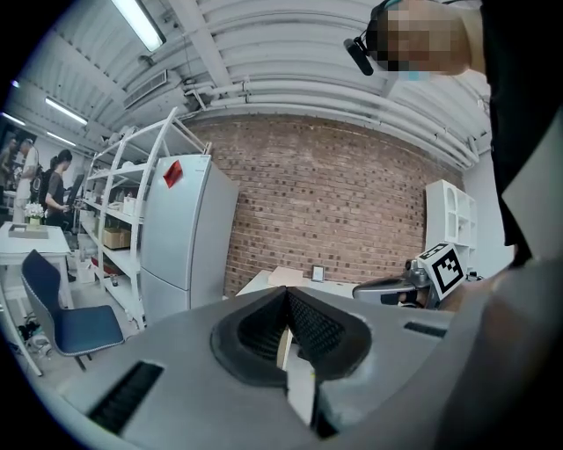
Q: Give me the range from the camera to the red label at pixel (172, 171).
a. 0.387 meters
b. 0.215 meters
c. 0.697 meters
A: c.
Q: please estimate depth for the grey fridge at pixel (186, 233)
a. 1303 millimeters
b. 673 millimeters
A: b.
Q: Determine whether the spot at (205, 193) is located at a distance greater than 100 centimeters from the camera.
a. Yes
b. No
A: b.
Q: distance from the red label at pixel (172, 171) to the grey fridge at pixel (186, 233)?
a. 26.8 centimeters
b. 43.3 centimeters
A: b.
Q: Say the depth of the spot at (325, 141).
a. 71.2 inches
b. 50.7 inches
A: b.
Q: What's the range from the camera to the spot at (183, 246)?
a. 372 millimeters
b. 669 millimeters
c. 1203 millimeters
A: b.
